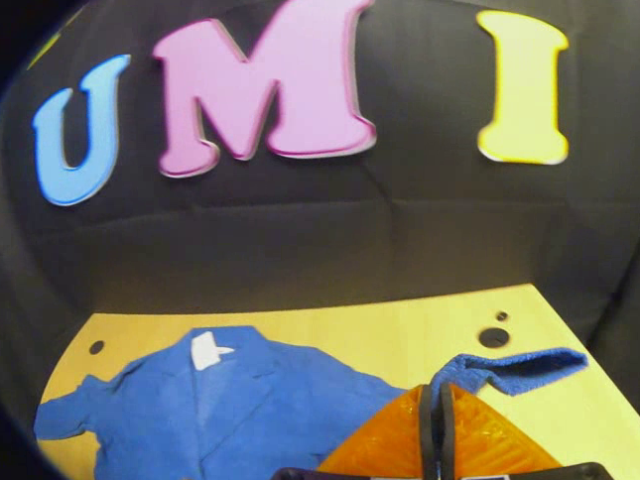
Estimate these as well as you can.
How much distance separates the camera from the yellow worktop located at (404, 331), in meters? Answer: Estimated at 0.49 m.
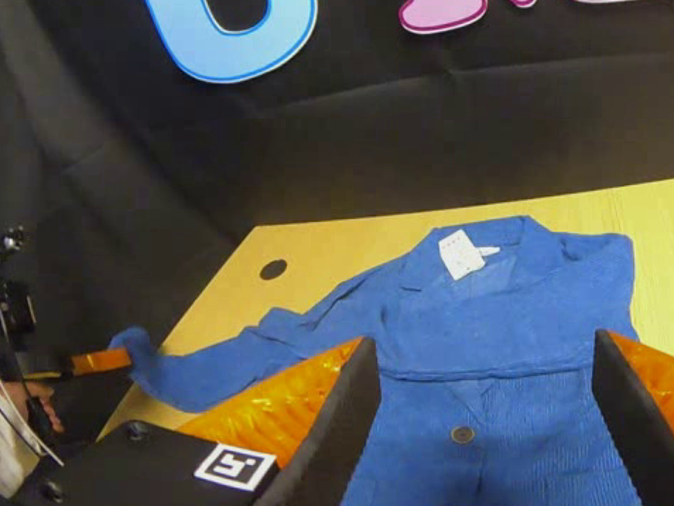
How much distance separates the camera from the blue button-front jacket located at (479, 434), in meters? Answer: Estimated at 0.37 m.
